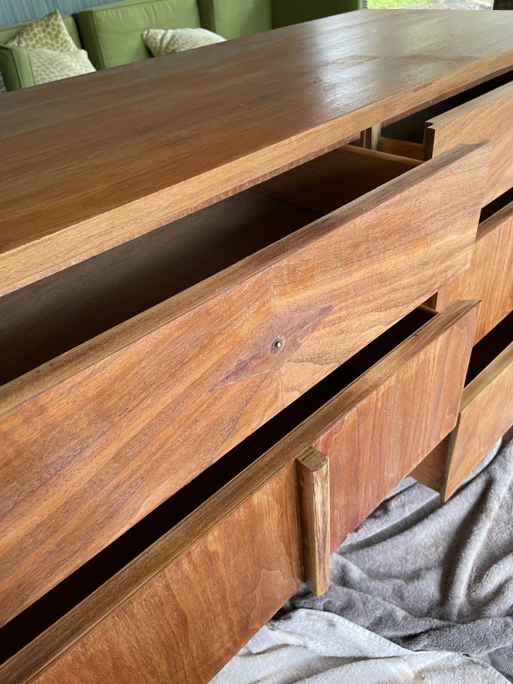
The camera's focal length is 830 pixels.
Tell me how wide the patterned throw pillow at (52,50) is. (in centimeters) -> 42.0cm
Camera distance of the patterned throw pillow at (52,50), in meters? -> 4.861m
